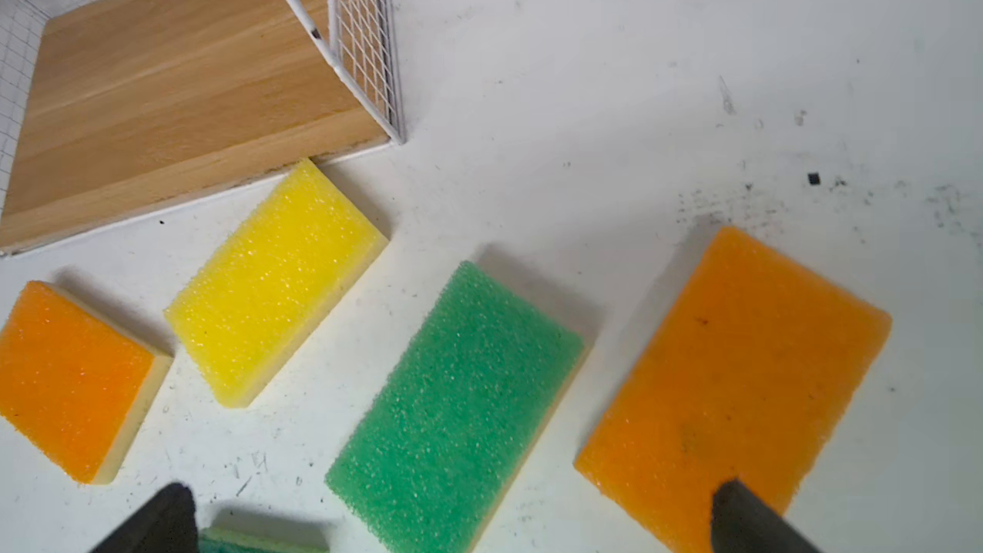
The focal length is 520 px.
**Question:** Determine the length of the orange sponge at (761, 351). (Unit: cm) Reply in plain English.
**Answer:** I'd say 11.5 centimetres.

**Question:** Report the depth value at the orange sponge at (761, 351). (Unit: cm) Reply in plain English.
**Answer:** It's about 20.6 centimetres away.

